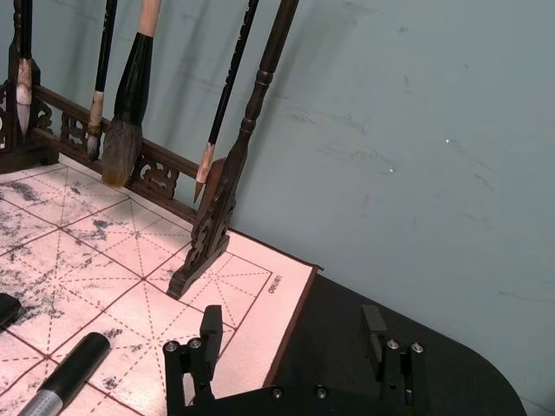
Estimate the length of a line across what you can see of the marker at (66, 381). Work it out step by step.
True span ≈ 2.1 cm
Endpoints: (54, 370), (79, 392)
Apparent span = √((79 - 54)² + (392 - 370)²) = 33 px
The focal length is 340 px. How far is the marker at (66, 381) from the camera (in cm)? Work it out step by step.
Depth = focal length · true span / apparent span = 340 · 2.1 / 33 = 21.6 cm
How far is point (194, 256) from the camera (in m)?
0.313
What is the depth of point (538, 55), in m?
0.309
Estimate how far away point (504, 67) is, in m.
0.319
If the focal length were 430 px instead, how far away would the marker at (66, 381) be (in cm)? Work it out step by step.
Depth = focal length · true span / apparent span = 430 · 2.1 / 33 = 27.4 cm
